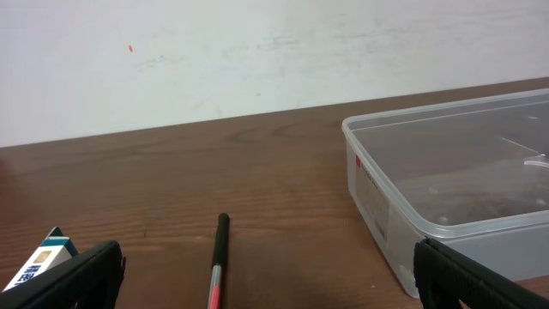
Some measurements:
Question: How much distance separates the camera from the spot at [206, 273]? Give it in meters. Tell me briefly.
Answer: The estimated depth of the spot at [206, 273] from the camera is 0.281 m.

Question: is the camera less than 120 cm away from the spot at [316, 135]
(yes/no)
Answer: yes

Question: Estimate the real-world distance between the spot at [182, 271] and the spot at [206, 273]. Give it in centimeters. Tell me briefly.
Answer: From the spot at [182, 271] to the spot at [206, 273] it is 2.6 cm.

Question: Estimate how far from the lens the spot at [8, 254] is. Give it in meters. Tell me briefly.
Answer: Seen from the camera, the spot at [8, 254] lies at a depth of 0.327 m.

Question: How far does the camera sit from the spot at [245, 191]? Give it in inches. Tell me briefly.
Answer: Along the camera's viewing axis, the spot at [245, 191] is 15.3 in out.

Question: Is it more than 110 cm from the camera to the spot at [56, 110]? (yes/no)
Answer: no

